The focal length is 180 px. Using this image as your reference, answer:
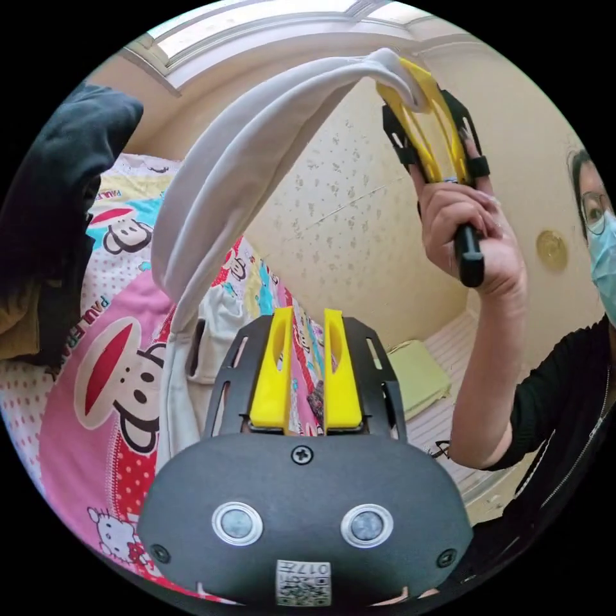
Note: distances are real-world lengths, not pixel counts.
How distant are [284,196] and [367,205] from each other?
66.7 cm

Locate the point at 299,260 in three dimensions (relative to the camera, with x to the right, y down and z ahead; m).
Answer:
(-0.083, -0.444, 1.434)

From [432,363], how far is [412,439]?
1243 millimetres

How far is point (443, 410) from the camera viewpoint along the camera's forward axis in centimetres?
215.8

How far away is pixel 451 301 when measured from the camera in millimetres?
2439

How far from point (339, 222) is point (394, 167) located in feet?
2.305

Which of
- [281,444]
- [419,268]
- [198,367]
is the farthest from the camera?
[419,268]

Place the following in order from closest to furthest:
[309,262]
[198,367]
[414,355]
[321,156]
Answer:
1. [198,367]
2. [321,156]
3. [309,262]
4. [414,355]

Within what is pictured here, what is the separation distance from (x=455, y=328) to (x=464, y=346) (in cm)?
41.2

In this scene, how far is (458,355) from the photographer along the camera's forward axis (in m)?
2.502

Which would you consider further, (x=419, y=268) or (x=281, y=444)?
(x=419, y=268)

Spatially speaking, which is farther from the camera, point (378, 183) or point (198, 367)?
point (378, 183)

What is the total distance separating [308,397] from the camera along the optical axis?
727mm

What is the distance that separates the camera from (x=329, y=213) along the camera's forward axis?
1.255 meters

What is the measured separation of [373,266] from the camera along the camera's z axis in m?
1.648

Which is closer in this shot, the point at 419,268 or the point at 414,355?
the point at 419,268

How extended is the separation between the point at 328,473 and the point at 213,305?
49.7cm

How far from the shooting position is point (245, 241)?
3.785 feet

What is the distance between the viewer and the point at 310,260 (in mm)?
1458

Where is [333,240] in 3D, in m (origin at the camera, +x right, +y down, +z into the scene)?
(0.190, -0.608, 1.400)

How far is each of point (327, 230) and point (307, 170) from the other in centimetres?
48.4

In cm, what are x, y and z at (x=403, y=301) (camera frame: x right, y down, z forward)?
(118.1, -16.0, 209.5)

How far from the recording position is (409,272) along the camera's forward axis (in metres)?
1.812
